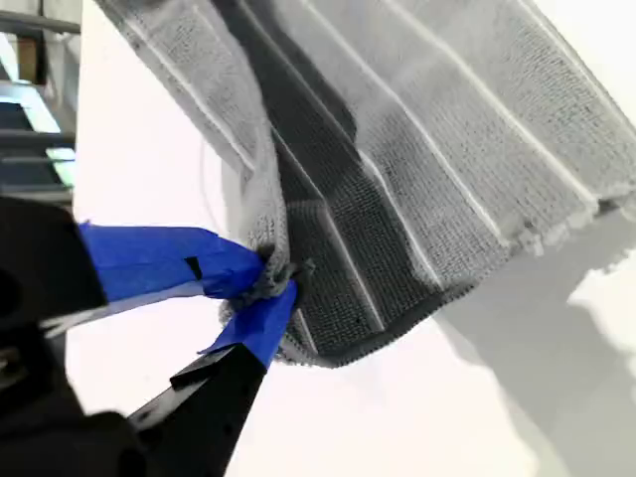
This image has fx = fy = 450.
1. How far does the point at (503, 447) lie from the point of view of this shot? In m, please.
approx. 0.196 metres
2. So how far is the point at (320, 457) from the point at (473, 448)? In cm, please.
approx. 10.7 centimetres
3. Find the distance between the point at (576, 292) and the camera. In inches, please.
approx. 6.6 inches
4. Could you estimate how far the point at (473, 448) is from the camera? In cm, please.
approx. 20.5 centimetres
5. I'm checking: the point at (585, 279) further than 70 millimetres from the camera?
yep
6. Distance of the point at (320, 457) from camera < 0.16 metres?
nope
